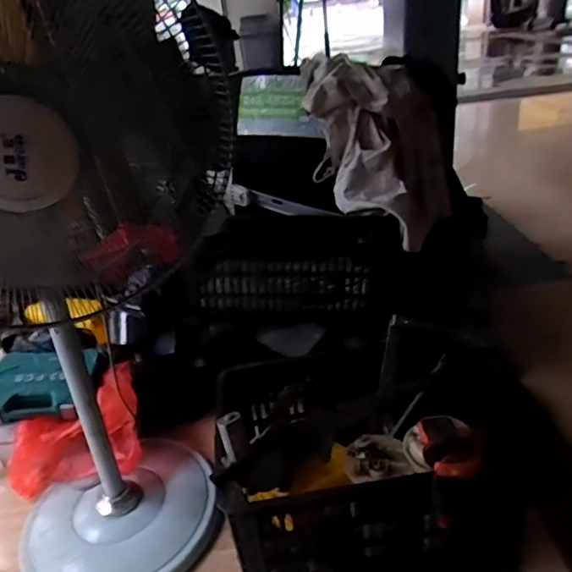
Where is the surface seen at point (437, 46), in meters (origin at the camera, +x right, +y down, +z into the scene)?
(0.431, -0.679, 1.483)

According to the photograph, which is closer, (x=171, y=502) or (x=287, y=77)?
(x=171, y=502)

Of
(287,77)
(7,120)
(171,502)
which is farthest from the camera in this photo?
(287,77)

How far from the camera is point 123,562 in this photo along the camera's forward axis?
97.1cm

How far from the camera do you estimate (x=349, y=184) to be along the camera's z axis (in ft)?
3.86

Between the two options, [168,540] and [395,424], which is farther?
[395,424]

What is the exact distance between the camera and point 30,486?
1.16 m

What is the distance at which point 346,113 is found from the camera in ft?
3.81

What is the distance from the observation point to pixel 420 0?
143.5cm

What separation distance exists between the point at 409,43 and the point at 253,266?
32.76 inches

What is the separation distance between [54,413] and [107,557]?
1.161 ft

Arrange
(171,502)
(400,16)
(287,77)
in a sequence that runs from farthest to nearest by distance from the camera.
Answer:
(400,16) → (287,77) → (171,502)

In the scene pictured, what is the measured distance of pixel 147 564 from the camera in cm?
95.4

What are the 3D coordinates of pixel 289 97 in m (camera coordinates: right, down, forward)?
(0.009, -0.432, 1.198)

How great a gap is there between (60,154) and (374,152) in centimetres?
79.0

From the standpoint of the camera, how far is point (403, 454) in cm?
87.6

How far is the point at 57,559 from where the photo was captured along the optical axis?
3.292 feet

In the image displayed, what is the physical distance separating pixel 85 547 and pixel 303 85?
3.505 ft

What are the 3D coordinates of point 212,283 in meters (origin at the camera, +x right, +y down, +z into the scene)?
(-0.171, -0.005, 1.217)

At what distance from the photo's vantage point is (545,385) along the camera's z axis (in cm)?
157.8

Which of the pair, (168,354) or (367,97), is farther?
(168,354)

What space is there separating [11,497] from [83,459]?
0.22m

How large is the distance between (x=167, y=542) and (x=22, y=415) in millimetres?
467
